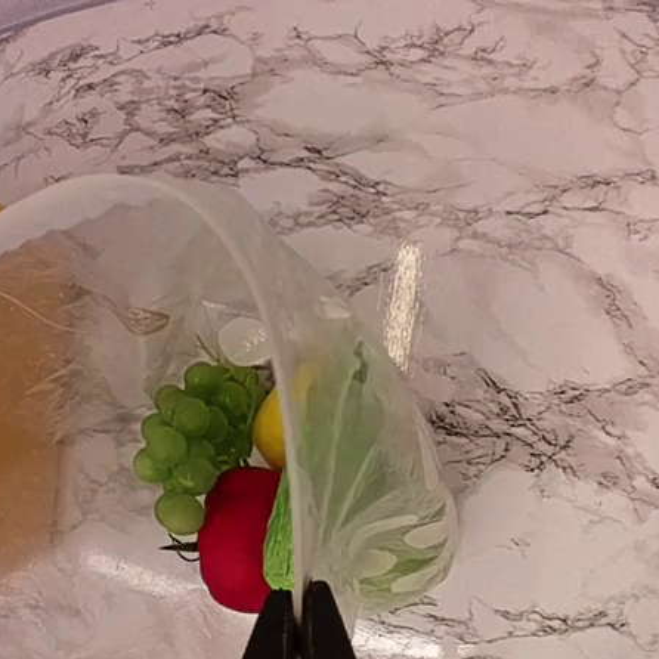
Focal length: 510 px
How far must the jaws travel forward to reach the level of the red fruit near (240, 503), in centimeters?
11.4 cm.
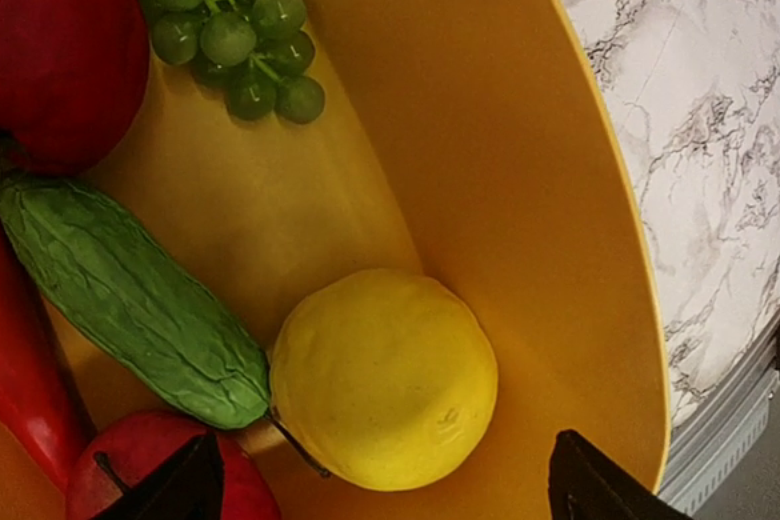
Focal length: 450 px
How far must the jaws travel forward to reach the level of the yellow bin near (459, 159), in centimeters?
5.7 cm.
